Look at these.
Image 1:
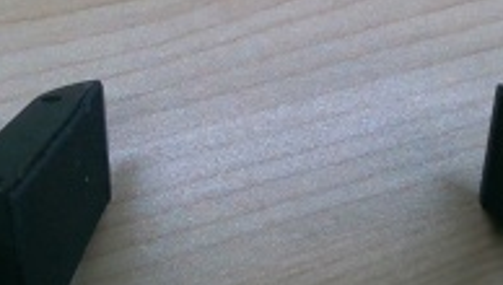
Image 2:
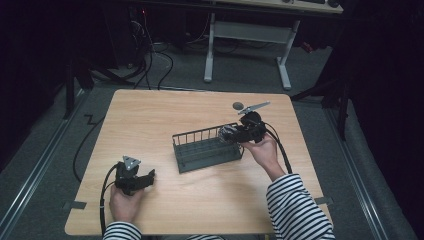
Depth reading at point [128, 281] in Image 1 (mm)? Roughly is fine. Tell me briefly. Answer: In camera coordinates, point [128, 281] in Image 1 has a depth of 101 millimetres.
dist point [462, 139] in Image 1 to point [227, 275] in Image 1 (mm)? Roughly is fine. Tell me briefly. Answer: The estimated distance from point [227, 275] in Image 1 to point [462, 139] in Image 1 is 54 millimetres.
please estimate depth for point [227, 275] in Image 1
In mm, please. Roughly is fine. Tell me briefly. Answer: Along the camera's viewing axis, point [227, 275] in Image 1 is 102 millimetres out.
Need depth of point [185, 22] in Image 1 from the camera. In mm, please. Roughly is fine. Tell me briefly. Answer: Looking through the camera, point [185, 22] in Image 1 is about 122 millimetres away.
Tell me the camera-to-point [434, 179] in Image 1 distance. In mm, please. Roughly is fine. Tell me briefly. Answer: The camera is separated from point [434, 179] in Image 1 by 110 millimetres.
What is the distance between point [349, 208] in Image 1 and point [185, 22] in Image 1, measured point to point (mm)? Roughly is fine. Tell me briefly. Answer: distance from point [349, 208] in Image 1 to point [185, 22] in Image 1 is roughly 53 millimetres
